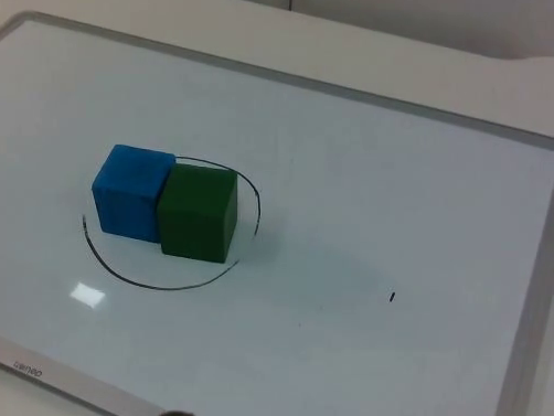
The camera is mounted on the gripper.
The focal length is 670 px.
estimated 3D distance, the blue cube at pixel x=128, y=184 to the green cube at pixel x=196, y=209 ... 2.2 inches.
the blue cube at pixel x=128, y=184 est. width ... 2.0 inches.
